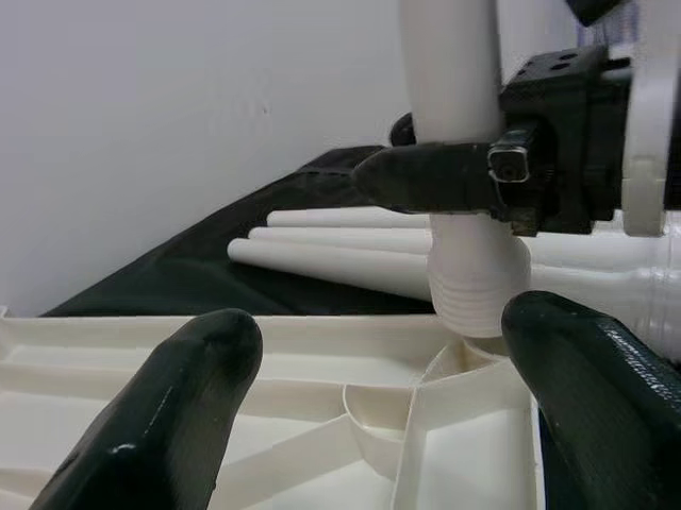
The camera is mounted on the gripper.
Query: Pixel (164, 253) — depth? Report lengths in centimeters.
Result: 49.7cm.
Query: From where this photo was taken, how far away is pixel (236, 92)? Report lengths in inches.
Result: 23.0in.
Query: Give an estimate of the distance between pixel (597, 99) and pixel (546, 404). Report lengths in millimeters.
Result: 94mm.
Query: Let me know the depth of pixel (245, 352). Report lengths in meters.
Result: 0.091m.
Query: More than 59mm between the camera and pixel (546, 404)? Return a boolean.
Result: True
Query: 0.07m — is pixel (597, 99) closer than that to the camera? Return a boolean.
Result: False
